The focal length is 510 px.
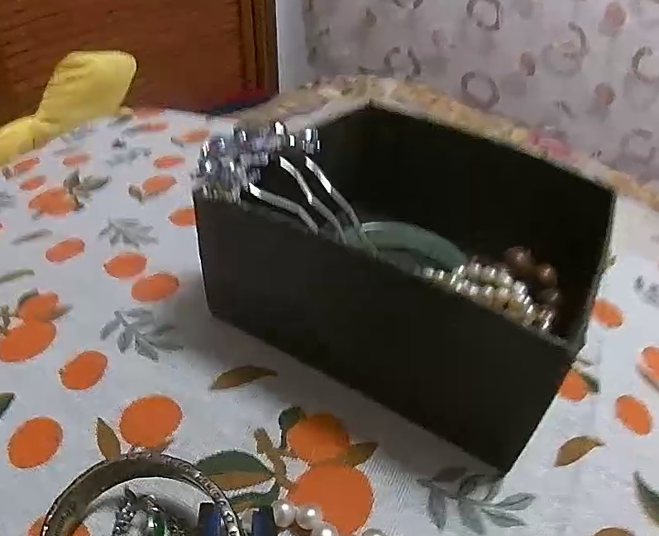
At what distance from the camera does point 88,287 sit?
0.700 feet

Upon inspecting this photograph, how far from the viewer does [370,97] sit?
1259 mm

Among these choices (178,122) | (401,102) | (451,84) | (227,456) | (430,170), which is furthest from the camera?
(451,84)

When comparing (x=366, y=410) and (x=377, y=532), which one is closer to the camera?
(x=377, y=532)

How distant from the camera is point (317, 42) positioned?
2168 millimetres

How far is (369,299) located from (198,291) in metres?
0.094

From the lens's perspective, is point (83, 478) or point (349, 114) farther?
point (349, 114)

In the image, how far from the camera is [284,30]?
213.0 cm

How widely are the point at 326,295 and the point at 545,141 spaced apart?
1.311 m

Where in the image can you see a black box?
(404,327)

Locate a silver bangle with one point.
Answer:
(107, 492)

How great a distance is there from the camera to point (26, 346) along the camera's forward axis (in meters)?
0.181

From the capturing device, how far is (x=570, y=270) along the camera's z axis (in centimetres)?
22.0

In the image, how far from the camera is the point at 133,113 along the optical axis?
418mm

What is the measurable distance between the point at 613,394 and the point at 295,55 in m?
2.315

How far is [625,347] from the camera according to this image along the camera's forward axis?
0.206 m

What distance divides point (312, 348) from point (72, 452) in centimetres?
8.9

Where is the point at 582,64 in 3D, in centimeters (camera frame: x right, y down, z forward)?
(97.4, -82.3, 166.6)

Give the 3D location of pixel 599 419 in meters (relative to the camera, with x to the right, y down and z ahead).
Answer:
(0.106, 0.050, 0.171)
